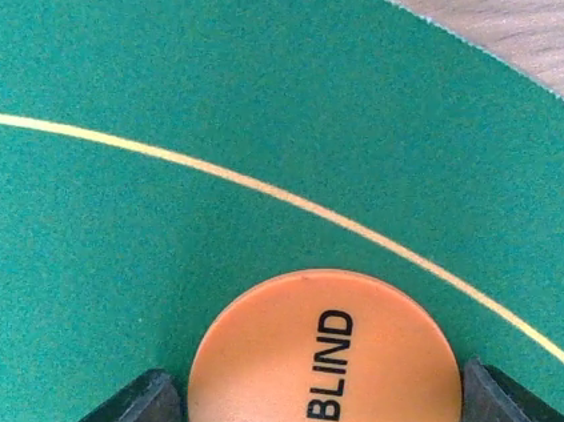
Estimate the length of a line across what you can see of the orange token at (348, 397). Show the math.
Real size ≈ 4.8 cm
Opposite edges: (188, 397), (460, 397)
Apparent size = 460 - 188 = 272 px
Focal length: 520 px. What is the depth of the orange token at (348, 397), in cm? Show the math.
Distance from the camera = focal length * real size / apparent size = 520 * 4.8 / 272 = 9.2 cm
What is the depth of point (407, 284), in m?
0.093
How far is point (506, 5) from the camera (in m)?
0.087
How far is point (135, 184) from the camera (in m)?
0.090
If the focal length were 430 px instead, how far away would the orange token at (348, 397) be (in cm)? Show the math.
Distance from the camera = focal length * real size / apparent size = 430 * 4.8 / 272 = 7.6 cm
